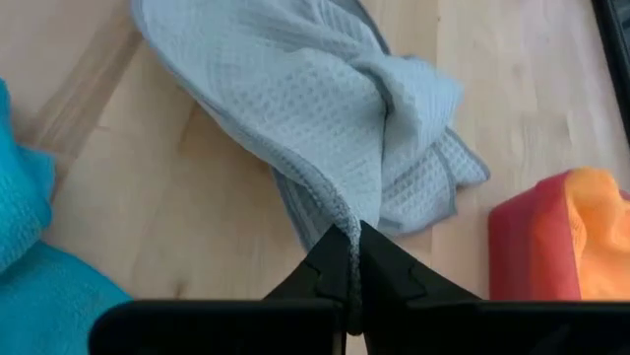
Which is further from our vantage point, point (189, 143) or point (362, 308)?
point (189, 143)

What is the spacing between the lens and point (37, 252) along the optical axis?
14.5 cm

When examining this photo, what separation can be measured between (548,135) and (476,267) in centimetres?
19.8

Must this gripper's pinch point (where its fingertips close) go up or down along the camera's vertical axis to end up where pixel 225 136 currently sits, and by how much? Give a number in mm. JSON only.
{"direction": "up", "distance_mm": 47}

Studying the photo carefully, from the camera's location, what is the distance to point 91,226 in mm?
161

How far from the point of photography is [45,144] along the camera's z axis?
0.166 meters

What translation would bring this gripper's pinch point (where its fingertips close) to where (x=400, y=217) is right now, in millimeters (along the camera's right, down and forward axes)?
(47, 6, 106)

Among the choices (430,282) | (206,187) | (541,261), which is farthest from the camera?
(541,261)

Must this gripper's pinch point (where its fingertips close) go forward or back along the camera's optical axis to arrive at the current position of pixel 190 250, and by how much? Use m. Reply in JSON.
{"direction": "forward", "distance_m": 0.065}

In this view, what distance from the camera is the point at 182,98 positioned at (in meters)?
0.202

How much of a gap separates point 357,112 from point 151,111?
0.408ft

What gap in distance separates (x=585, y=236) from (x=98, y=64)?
32.9 cm

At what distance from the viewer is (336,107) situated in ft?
0.588

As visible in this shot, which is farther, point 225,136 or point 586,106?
point 586,106

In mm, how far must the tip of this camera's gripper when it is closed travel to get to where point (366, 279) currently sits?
29

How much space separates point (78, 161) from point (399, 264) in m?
0.177

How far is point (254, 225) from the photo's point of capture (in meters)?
0.192

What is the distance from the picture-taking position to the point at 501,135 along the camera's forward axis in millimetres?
312

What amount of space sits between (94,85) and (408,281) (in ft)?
0.673

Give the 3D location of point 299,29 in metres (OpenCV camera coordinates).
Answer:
(-0.011, -0.105, 0.221)

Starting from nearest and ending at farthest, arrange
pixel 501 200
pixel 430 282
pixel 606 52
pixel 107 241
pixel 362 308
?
pixel 430 282, pixel 362 308, pixel 107 241, pixel 501 200, pixel 606 52

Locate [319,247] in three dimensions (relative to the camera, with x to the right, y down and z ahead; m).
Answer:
(0.001, 0.017, 0.083)

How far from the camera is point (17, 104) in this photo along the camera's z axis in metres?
0.167

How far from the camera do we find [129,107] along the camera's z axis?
0.188 meters

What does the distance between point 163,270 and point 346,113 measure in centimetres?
13.0

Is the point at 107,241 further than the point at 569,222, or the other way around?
the point at 569,222

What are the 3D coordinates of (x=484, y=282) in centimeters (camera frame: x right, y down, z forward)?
(13.1, 7.9, 24.4)
